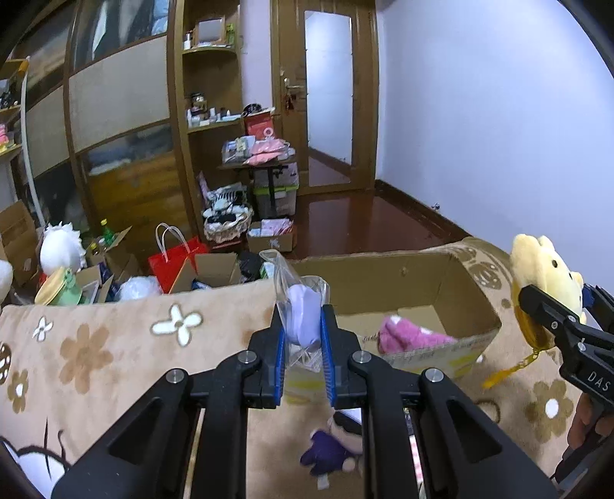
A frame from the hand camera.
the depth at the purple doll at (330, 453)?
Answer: around 6.4 in
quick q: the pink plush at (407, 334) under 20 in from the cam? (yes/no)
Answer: yes
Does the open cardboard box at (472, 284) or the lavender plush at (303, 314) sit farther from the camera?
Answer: the open cardboard box
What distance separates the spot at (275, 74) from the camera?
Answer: around 54.9 in
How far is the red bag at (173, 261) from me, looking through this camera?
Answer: around 29.7 in
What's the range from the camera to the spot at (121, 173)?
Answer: around 39.7 in
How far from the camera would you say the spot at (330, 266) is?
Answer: around 11.8 in
